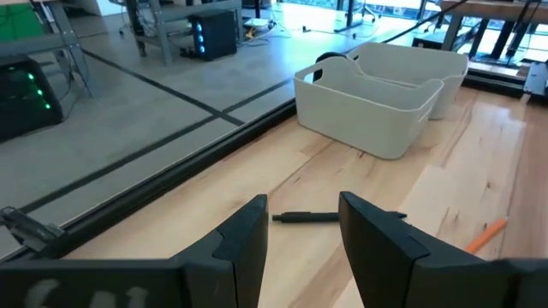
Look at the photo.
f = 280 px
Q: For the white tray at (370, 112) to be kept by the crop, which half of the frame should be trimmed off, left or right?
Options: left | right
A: left
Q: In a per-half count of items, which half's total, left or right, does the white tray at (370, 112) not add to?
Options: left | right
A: left
